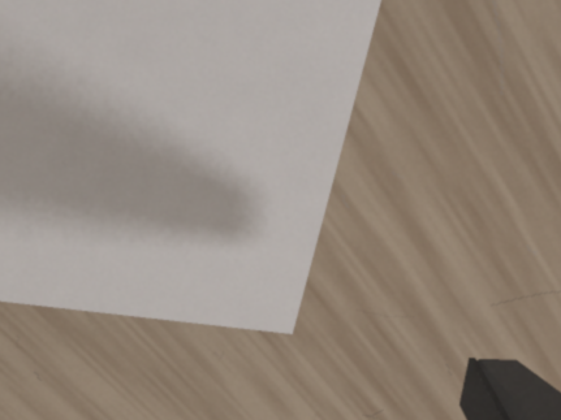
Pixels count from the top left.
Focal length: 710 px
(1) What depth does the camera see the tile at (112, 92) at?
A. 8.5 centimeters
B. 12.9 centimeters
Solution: B. 12.9 centimeters
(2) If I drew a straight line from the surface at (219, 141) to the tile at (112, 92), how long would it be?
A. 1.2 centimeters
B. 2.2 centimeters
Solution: B. 2.2 centimeters
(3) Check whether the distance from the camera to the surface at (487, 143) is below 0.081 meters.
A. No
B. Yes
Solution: A. No
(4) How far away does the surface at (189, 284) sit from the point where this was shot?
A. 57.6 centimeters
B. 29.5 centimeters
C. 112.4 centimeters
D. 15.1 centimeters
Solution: D. 15.1 centimeters
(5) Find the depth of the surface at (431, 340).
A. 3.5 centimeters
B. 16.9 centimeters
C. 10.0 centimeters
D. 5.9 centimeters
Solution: B. 16.9 centimeters
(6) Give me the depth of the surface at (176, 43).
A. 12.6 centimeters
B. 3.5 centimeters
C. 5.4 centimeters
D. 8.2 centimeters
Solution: A. 12.6 centimeters
